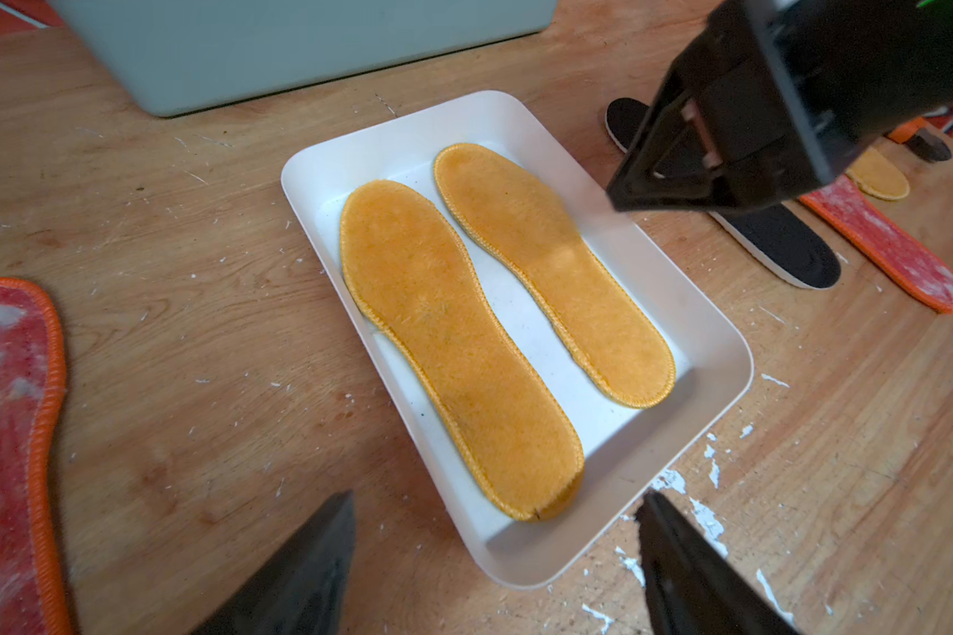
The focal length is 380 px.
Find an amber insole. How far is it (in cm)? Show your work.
Pixel: (506, 208)
Edges: (454, 145), (666, 395)
Span in the image = sqrt((666 - 454)^2 + (395 - 145)^2) = 328 px
Physical span: about 23.2 cm
Depth = focal length * physical span / span in the image = 380 * 23.2 / 328 = 26.9 cm
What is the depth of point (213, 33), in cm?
26.2
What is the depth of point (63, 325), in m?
0.22
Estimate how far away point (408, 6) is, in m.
0.32
